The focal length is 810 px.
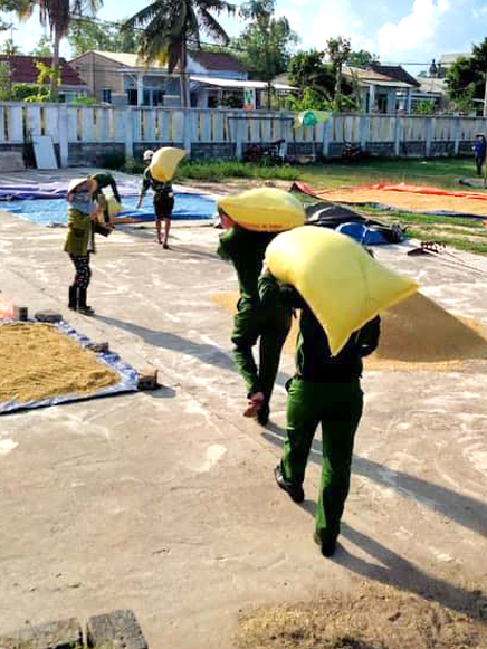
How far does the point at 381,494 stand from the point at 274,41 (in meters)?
59.1

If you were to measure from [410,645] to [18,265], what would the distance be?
371 inches

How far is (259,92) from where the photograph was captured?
4948 cm

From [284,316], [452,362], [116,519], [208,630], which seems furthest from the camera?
[452,362]

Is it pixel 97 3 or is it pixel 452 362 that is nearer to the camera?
pixel 452 362

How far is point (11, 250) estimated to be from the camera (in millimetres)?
13238

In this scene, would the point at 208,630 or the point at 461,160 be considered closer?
the point at 208,630

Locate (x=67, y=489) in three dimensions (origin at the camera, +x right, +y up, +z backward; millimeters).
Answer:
(-1113, -1045, -5353)

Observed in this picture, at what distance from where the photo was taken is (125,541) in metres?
4.76

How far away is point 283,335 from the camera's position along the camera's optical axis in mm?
6174

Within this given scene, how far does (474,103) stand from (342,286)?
172 ft

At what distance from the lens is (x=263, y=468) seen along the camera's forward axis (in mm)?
5667

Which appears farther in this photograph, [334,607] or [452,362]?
[452,362]

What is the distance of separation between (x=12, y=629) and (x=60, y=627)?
0.47 meters

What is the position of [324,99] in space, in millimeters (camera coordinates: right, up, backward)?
(4207, 11699, -41417)

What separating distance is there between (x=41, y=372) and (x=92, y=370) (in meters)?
0.42

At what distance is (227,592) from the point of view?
428 centimetres

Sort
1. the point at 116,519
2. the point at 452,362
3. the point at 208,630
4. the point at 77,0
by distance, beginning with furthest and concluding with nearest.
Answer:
the point at 77,0 > the point at 452,362 > the point at 116,519 > the point at 208,630

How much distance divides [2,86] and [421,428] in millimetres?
38139

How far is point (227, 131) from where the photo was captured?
29.5 m

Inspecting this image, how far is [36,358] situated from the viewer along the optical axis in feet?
25.1

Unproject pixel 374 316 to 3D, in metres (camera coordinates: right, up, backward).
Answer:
(0.74, 0.05, -4.54)

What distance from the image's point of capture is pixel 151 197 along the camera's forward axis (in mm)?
19509
